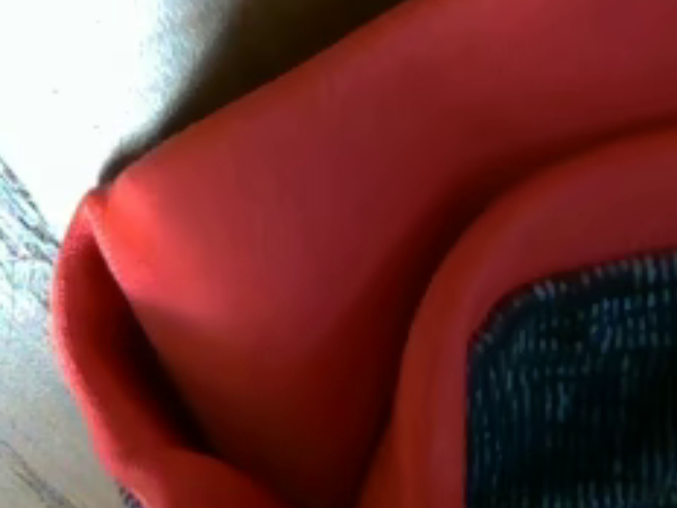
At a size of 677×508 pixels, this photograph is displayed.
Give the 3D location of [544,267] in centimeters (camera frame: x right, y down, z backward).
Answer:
(1.6, 0.1, -7.4)

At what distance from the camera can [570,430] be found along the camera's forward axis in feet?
0.278

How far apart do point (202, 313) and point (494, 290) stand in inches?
0.93

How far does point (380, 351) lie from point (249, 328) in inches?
0.43

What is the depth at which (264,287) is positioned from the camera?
0.076 metres

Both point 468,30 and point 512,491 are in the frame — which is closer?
point 468,30

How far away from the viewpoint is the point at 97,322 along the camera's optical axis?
0.270ft

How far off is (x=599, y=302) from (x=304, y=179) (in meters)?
0.026

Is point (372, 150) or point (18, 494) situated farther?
point (18, 494)

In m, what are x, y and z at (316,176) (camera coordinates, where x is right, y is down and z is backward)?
(-0.002, -0.006, -0.072)

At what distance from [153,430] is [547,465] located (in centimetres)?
3.5

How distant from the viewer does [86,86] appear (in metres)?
0.074

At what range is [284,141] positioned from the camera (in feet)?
0.232

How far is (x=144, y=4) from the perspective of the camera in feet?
0.229

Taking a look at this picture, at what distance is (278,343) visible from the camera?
7.8cm

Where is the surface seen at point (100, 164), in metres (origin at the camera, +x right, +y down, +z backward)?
(-0.019, -0.007, -0.077)

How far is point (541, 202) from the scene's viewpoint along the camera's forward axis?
0.070 meters

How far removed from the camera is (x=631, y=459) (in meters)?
0.086

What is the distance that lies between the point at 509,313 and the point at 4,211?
0.043 m

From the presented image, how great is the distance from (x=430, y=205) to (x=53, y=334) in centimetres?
3.8
